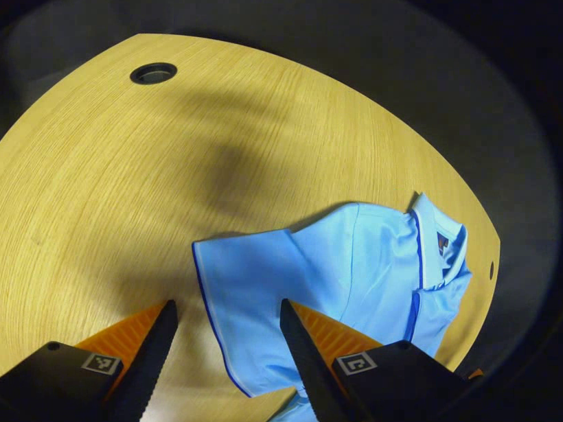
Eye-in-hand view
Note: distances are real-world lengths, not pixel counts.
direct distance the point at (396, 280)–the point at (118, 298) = 25.5 cm
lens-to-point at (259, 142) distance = 18.9 cm
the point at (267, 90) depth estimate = 21.5 cm
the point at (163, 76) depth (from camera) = 17.9 cm
